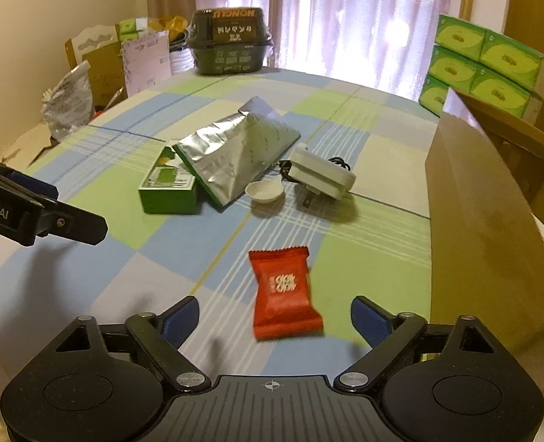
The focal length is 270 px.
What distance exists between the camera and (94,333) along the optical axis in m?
0.07

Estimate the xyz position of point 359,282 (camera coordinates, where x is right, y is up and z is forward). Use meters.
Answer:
(0.072, -0.050, 0.219)

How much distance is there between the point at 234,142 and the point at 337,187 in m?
0.12

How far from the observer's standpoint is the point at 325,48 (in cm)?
129.0

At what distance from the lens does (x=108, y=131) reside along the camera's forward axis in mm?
408

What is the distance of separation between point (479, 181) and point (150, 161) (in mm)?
359

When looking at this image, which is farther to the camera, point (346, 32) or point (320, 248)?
point (346, 32)

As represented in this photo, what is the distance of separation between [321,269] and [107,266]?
188 millimetres

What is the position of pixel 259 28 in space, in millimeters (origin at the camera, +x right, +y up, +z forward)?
(-29, 456, 544)

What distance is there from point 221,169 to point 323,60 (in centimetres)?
139.6

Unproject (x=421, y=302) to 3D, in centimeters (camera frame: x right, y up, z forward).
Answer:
(12.6, -6.8, 20.3)

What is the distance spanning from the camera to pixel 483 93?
0.39 metres

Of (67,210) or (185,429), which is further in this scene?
(67,210)

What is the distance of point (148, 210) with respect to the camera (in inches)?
10.32

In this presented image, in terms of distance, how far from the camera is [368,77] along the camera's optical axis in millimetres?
1306

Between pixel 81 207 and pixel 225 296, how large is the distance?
210 mm

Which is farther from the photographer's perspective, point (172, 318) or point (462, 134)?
point (462, 134)

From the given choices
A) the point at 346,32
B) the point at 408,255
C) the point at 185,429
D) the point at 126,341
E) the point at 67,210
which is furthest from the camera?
the point at 346,32

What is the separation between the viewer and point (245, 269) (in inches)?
8.82

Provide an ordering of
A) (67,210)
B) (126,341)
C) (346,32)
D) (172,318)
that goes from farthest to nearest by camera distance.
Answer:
(346,32) > (67,210) > (172,318) > (126,341)

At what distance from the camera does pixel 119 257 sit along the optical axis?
0.732 feet

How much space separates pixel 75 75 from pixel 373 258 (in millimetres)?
1242

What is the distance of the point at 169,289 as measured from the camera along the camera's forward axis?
20.5 cm
